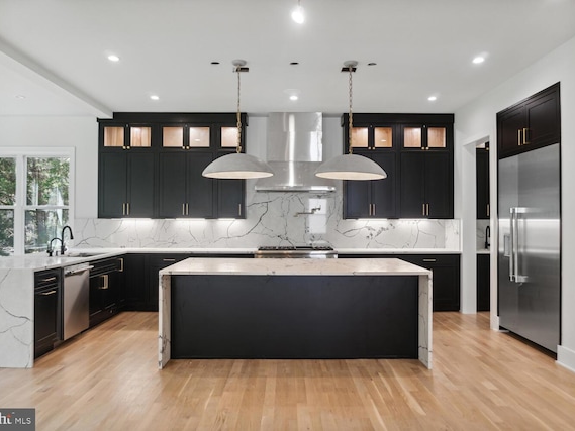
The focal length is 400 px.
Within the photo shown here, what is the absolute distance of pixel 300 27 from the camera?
332cm

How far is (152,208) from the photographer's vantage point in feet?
19.7

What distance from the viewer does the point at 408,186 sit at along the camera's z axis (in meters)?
6.03

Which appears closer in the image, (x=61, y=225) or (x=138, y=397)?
(x=138, y=397)

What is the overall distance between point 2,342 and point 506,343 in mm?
4972

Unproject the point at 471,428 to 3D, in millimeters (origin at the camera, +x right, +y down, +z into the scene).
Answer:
(1140, 1321, 2447)

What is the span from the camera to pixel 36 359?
3.70 metres

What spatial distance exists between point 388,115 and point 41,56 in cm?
450

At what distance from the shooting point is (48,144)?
6.14 metres

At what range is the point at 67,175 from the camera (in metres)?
6.20

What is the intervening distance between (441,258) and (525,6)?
354 cm

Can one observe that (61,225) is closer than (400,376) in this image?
No

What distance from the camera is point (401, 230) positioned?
623 cm

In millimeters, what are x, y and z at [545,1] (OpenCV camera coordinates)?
(1899, -1579, 2907)

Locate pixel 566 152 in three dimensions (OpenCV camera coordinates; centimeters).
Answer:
(257, -58, 363)

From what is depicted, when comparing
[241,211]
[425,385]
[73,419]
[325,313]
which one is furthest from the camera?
[241,211]

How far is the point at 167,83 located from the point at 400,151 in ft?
11.4

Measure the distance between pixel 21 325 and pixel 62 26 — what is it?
265 cm

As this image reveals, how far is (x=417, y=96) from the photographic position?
5173 millimetres

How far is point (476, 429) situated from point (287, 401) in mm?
1225

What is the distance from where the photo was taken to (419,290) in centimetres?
370

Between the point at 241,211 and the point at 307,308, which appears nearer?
the point at 307,308

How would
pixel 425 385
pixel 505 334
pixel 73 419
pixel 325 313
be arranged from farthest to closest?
pixel 505 334, pixel 325 313, pixel 425 385, pixel 73 419
